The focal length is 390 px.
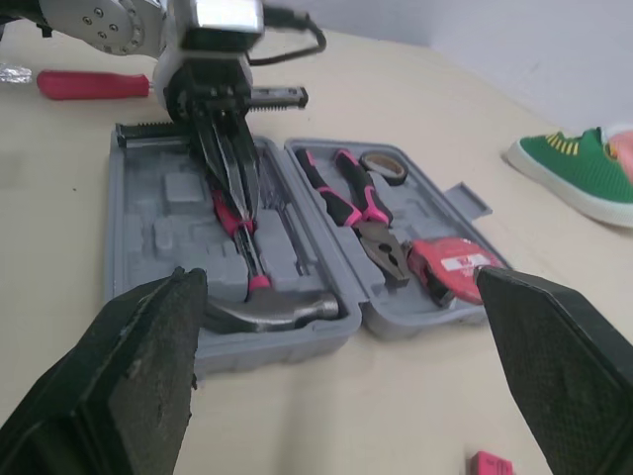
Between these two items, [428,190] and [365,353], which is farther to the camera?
[428,190]

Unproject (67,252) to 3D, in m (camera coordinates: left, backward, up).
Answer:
(0.133, -0.208, -0.007)

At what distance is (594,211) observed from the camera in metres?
0.408

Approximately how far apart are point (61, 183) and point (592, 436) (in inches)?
11.15

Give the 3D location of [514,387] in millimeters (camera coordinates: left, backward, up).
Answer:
(-41, -82, -31)

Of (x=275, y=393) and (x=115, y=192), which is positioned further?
(x=115, y=192)

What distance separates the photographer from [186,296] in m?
0.086

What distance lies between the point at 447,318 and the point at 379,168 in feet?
0.531

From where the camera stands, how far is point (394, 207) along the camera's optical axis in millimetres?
291

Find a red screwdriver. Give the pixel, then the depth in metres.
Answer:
(95, 85), 0.333 metres

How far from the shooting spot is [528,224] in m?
0.366

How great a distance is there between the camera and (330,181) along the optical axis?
0.304 metres

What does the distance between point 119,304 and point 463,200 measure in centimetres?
30.2

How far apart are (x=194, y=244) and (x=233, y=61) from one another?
12.5cm

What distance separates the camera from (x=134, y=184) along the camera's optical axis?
0.247 meters

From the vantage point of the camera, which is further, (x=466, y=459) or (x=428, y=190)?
(x=428, y=190)

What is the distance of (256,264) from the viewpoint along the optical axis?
0.213m

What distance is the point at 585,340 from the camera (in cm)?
6.3
